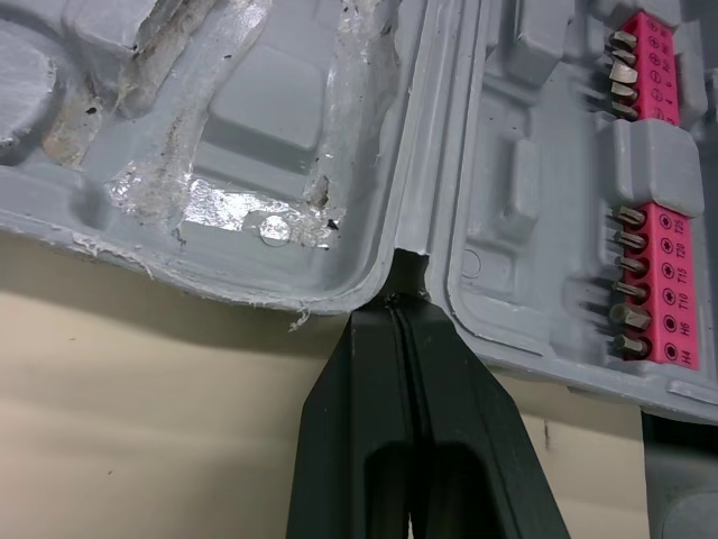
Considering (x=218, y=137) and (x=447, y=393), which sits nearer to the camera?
(x=447, y=393)

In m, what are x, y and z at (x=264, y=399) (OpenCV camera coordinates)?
(-0.021, 0.029, 0.100)

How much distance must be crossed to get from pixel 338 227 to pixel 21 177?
0.065 m

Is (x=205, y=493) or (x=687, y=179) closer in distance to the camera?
(x=205, y=493)

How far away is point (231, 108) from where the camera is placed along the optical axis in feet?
0.355

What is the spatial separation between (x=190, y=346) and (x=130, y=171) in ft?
0.135

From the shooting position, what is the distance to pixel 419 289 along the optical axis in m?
0.098

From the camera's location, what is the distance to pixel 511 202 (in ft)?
0.399

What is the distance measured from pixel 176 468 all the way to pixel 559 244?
0.114m

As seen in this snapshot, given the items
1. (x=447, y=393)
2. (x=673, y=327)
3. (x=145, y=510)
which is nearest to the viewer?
(x=447, y=393)

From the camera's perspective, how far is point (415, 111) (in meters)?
0.112

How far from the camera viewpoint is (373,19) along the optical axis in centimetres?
12.9

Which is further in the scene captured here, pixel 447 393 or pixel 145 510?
pixel 145 510

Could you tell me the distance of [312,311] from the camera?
88 millimetres

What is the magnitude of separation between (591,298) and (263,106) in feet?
0.345

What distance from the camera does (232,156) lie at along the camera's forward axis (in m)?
0.106

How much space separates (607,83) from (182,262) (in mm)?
151

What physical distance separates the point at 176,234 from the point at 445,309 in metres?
0.061

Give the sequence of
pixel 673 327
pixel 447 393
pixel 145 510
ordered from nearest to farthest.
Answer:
pixel 447 393, pixel 145 510, pixel 673 327

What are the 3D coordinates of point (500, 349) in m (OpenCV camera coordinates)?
(0.033, 0.017, 0.099)

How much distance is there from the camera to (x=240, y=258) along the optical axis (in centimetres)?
10.0

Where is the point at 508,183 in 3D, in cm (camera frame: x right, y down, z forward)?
(4.3, -2.5, 12.4)

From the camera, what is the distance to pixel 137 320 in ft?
0.314
